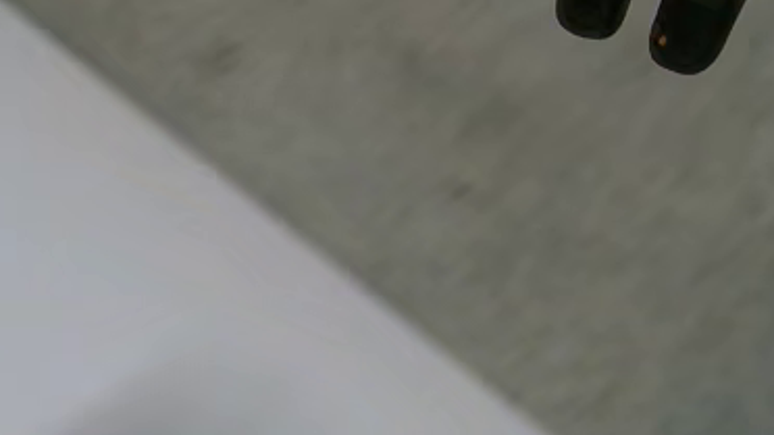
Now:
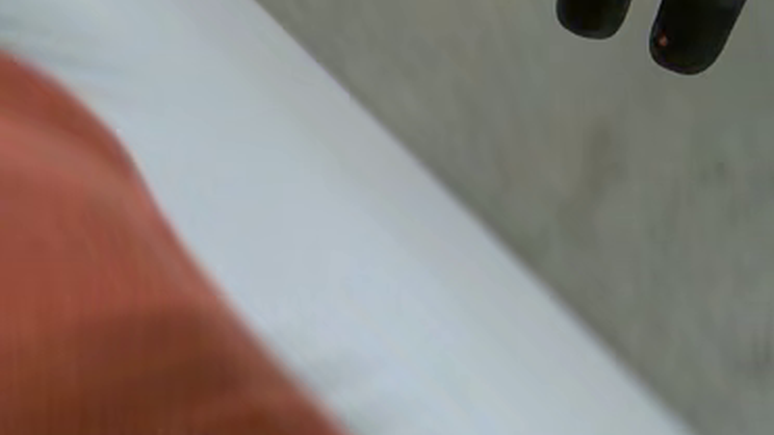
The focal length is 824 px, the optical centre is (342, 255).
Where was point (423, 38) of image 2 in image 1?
[114, 9]
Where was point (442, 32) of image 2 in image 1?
[132, 2]
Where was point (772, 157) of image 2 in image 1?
[455, 114]
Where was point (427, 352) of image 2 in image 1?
[73, 334]
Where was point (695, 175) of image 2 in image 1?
[388, 136]
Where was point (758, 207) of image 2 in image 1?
[447, 163]
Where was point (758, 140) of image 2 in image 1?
[440, 98]
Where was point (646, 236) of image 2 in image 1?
[349, 199]
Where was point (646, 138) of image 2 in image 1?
[339, 102]
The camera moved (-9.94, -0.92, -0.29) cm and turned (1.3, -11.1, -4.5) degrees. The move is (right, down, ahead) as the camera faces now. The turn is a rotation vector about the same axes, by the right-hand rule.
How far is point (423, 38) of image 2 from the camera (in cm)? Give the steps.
Same point in image 1: (114, 9)
Lens distortion: small
With the camera's turn undone = (114, 9) rotated by (-1.3, 11.1, 4.5) degrees = (298, 26)
Disparity in x = 298 − 423 = -125 px
Pixels from centre = 298 − 342 = -44 px
Depth = (focal length × move right − pixels from centre × move ahead) / disparity = (824 × (-9.94) − (-44) × (-0.29)) / (-125) = (-8190.56 − 12.76) / (-125) = -8203.32 / (-125) = 65.6 cm
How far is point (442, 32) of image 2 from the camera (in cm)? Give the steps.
Same point in image 1: (132, 2)
Lens distortion: small
With the camera's turn undone = (132, 2) rotated by (-1.3, 11.1, 4.5) degrees = (316, 20)
Disparity in x = 316 − 442 = -126 px
Pixels from centre = 316 − 342 = -26 px
Depth = (focal length × move right − pixels from centre × move ahead) / disparity = (824 × (-9.94) − (-26) × (-0.29)) / (-126) = (-8190.56 − 7.54) / (-126) = -8198.1 / (-126) = 65.1 cm
